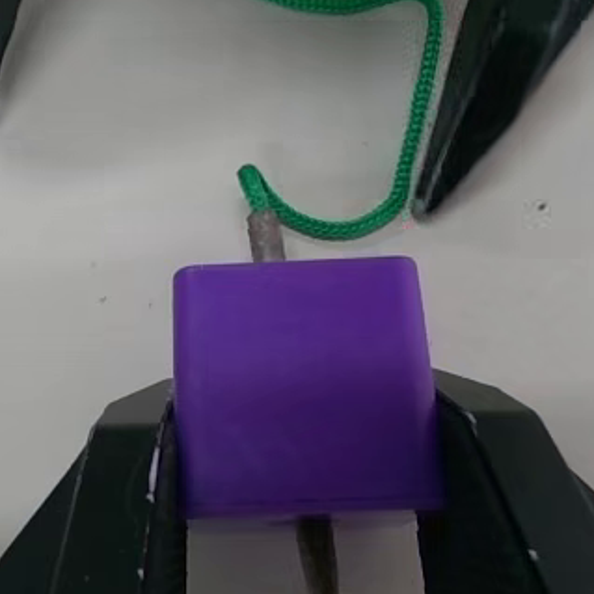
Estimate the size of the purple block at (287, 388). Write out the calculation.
Physical span ≈ 2.8 cm
Edge pixels: (175, 395), (432, 380)
Span in pixels = √((432 - 175)² + (395 - 380)²) = 257 px
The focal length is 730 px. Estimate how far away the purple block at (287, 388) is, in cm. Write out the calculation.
Distance from the camera = focal length × physical span / span in pixels = 730 × 2.8 / 257 = 8.0 cm
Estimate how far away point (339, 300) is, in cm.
8.3
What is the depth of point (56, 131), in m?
0.123
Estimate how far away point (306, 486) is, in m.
0.076
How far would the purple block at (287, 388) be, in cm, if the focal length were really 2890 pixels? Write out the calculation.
Distance from the camera = focal length × physical span / span in pixels = 2890 × 2.8 / 257 = 31.5 cm
